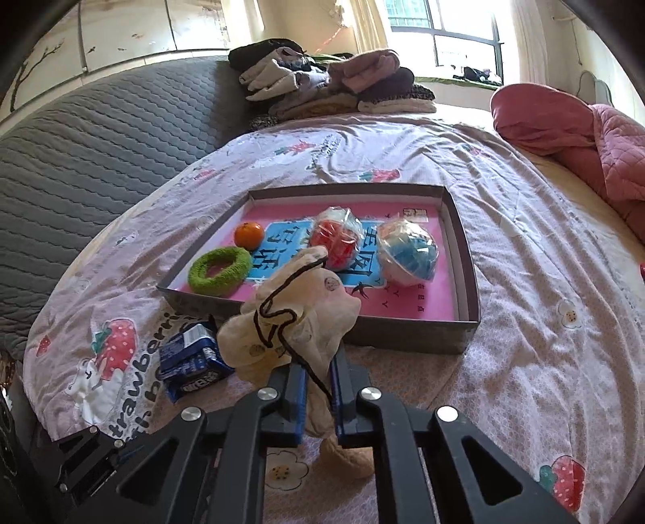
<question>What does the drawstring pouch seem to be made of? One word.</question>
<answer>Fabric</answer>
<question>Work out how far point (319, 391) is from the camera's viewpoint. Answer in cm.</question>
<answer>10.4</answer>
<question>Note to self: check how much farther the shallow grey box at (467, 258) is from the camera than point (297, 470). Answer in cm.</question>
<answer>6.5</answer>
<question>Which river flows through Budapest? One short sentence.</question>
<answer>The Danube flows through Budapest.</answer>
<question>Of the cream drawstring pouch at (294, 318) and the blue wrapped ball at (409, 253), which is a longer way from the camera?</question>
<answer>blue wrapped ball</answer>
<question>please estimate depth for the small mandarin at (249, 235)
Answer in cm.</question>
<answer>28.2</answer>
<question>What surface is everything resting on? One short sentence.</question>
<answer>It's all on a bed with a strawberry-patterned sheet.</answer>
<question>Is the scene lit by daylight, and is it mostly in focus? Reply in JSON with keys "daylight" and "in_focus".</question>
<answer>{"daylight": true, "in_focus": true}</answer>
